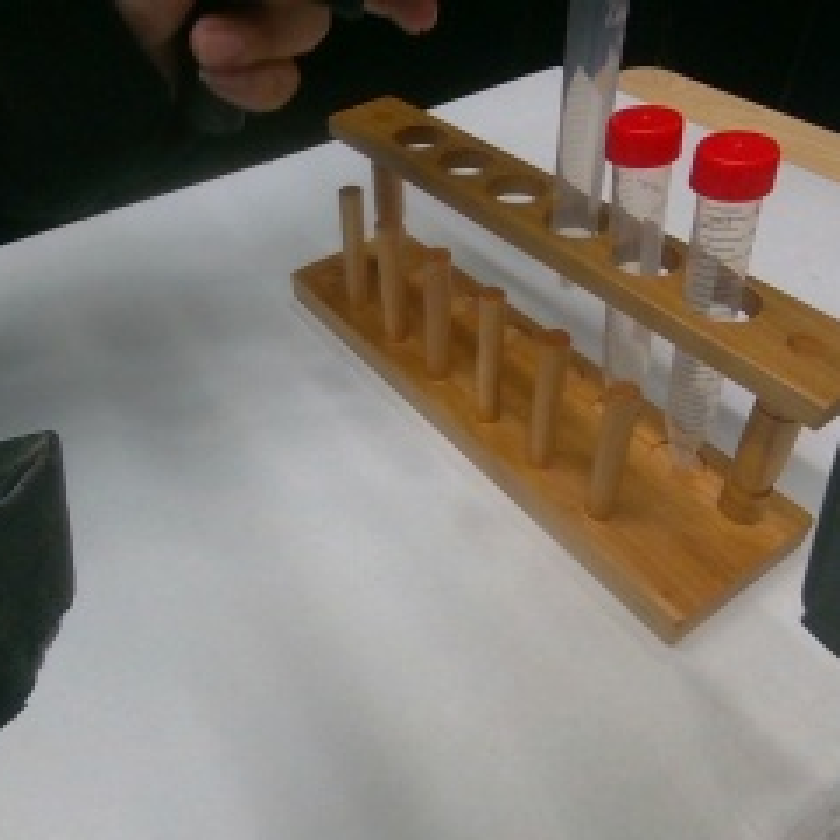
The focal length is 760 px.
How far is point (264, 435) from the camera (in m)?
0.32
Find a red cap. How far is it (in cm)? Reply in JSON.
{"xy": [733, 169], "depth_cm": 19.4}
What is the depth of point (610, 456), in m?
0.24
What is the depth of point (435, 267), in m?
0.28
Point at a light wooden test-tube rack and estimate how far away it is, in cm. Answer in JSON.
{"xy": [677, 533], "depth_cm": 25.2}
